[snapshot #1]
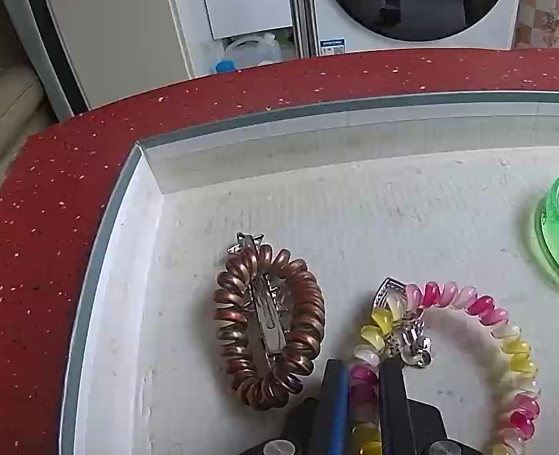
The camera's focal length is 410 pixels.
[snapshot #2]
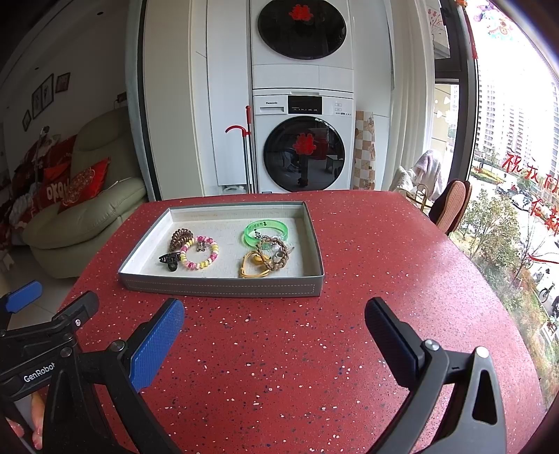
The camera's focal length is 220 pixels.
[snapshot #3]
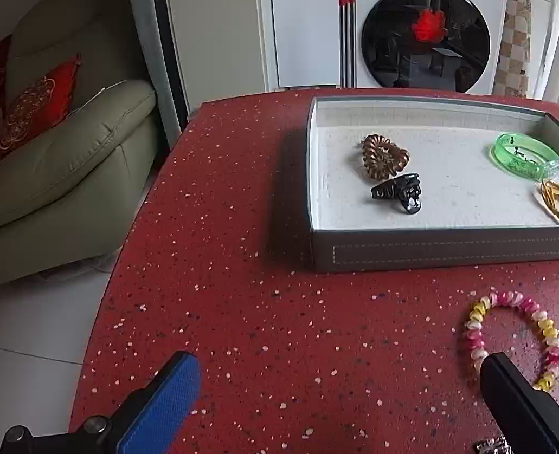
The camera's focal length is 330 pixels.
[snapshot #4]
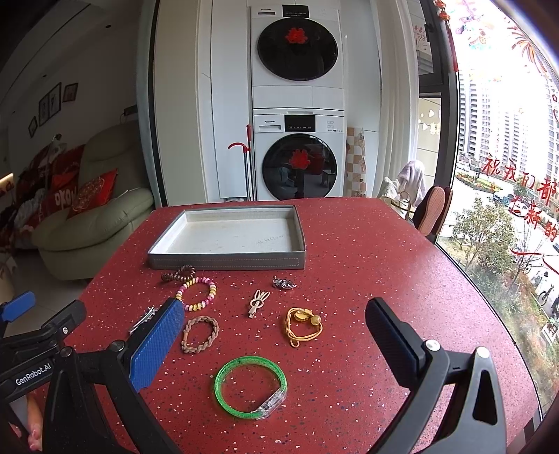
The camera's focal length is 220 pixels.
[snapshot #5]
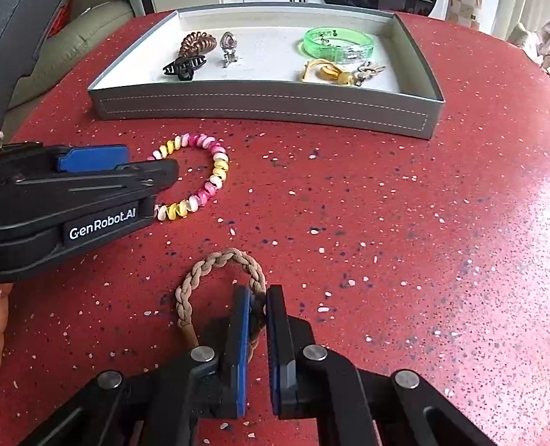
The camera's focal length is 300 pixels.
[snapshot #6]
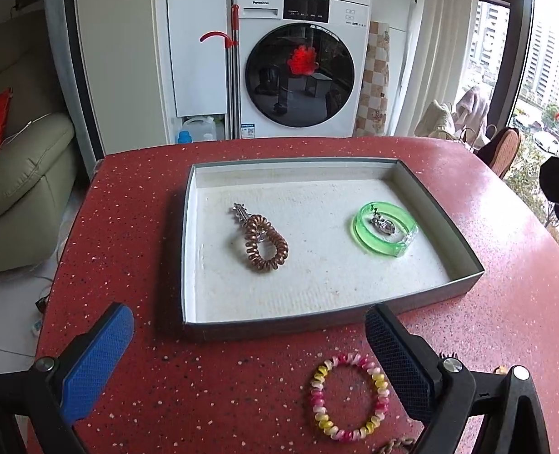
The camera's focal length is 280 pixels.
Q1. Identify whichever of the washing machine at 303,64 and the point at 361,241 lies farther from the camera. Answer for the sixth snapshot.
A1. The washing machine at 303,64

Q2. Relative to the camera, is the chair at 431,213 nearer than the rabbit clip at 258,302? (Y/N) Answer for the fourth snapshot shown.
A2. N

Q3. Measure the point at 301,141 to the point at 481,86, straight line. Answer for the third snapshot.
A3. About 116.9 centimetres

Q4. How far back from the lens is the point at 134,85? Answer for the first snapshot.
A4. About 81.6 centimetres

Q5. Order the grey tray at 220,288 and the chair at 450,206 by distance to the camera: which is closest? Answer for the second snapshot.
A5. The grey tray

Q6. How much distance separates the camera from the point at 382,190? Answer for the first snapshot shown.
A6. About 18.4 centimetres

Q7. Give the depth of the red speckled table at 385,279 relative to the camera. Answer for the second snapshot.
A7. About 28.2 centimetres

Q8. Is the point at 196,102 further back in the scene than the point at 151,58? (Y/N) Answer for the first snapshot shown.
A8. N

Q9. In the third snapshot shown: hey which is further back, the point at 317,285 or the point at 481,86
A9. The point at 481,86

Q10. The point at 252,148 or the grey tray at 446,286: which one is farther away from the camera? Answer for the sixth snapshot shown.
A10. The point at 252,148

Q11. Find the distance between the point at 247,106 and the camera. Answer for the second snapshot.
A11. About 91.0 centimetres

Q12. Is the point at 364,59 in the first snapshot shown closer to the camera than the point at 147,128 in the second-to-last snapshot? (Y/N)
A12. N

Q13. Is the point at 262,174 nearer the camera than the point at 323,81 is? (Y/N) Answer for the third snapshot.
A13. Y

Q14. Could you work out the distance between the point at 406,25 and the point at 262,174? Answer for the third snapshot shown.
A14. About 105.5 centimetres

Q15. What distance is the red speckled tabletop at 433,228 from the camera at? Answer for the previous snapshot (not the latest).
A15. About 16.4 centimetres

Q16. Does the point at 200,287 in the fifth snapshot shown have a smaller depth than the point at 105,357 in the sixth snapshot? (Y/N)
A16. N

